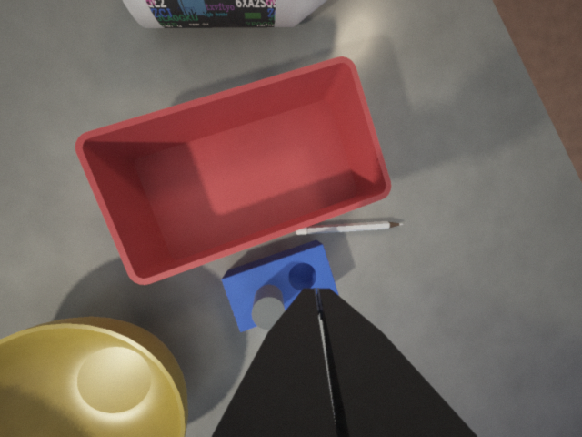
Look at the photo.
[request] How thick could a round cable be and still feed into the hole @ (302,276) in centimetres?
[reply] 2.5
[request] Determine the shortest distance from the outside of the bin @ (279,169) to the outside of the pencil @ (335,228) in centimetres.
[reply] 0.4
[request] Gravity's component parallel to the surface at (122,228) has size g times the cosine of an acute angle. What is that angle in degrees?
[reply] 0
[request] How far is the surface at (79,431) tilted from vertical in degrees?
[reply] 57
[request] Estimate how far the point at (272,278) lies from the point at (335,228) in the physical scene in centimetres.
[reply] 7.5
